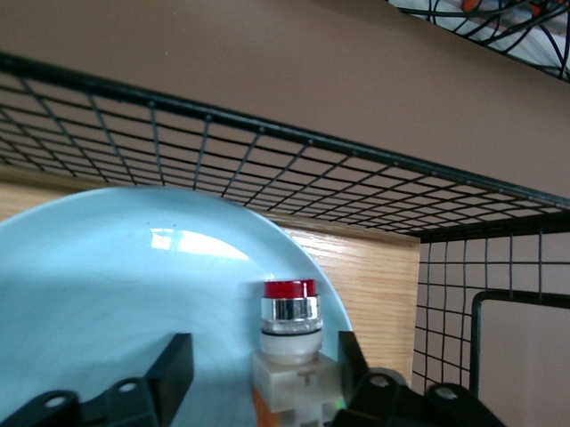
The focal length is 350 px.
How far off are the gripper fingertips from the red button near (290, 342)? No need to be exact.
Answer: 3 cm.
